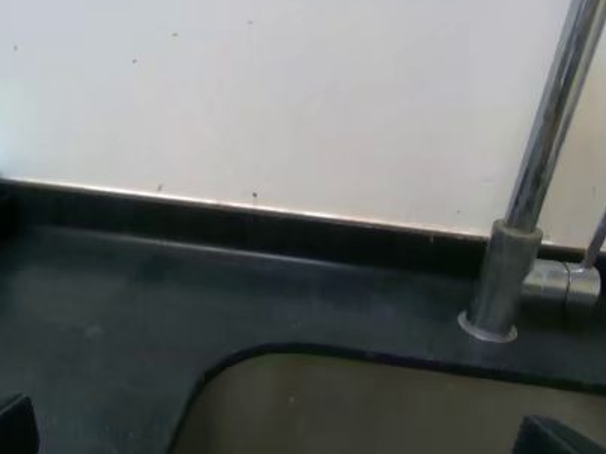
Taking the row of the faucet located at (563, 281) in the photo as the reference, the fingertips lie below it.
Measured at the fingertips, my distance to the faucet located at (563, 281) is 36.6 centimeters.
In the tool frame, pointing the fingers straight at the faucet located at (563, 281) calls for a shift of 22.2 centimeters right and 12.6 centimeters down.
